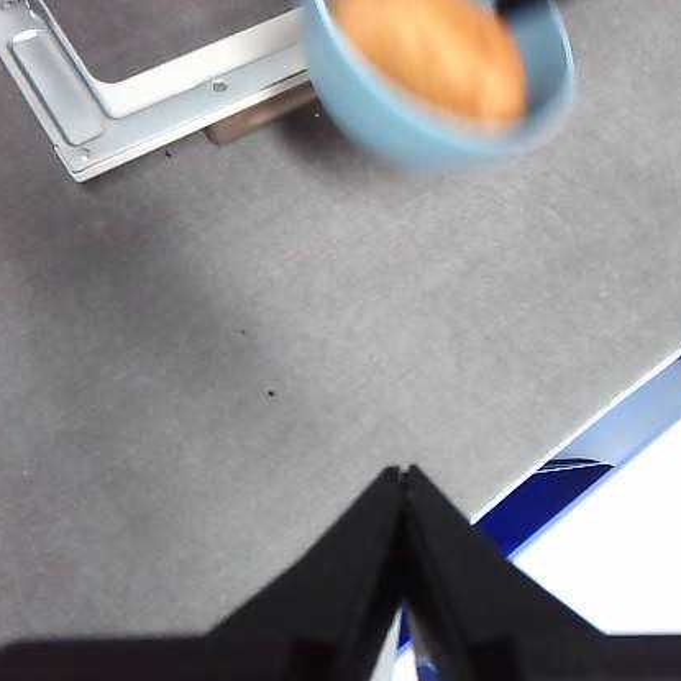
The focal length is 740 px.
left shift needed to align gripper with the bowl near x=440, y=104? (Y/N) N
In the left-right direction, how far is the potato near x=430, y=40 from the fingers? right: 1.1 cm
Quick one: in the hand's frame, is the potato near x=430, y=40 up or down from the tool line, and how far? up: 8.0 cm
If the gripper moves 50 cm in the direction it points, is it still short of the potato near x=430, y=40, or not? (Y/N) N
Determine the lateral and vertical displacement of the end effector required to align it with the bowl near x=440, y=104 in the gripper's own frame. right: 1.6 cm and up: 5.4 cm
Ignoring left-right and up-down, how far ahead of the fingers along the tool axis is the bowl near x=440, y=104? 22.7 cm
